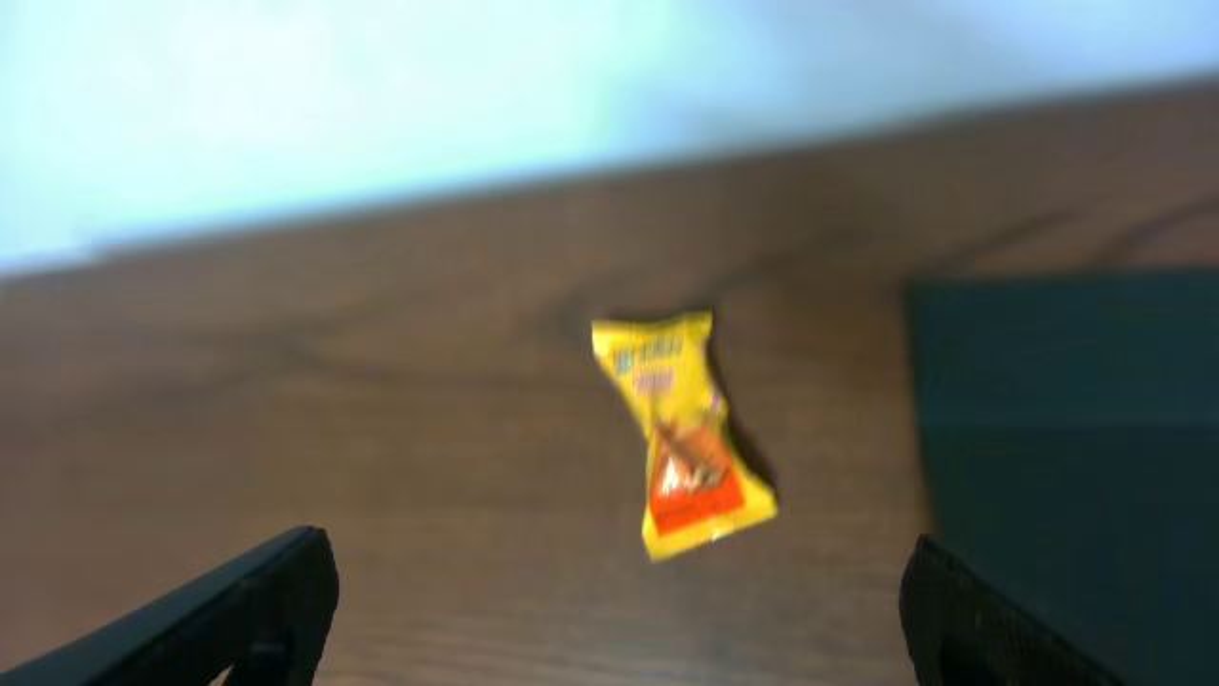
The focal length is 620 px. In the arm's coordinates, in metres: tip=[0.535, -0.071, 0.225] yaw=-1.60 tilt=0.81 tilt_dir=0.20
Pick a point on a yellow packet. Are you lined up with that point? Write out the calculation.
Yellow packet: at (709, 498)
Spot straight below the gripper: (720, 558)
Offset right in the picture ≈ -0.002 m
Offset up in the picture ≈ 0.028 m
Picture right, in the arm's axes = (cos(yaw), sin(yaw)) = (cos(-1.60), sin(-1.60)) = (-0.029, -1.000)
Picture up, in the arm's axes = (-sin(yaw), cos(yaw)) = (1.000, -0.029)
Move = offset right × picture right + offset up × picture up = -0.002 × (-0.029, -1.000) + 0.028 × (1.000, -0.029) = (0.028, 0.001) m
Target = tip + move = (0.535, -0.071) + (0.028, 0.001) = (0.563, -0.070) m
Distance to move = √(0.028² + 0.001²) = 0.028 m
Lined up (within 0.02 m)? 0.028 ≥ 0.02, so no
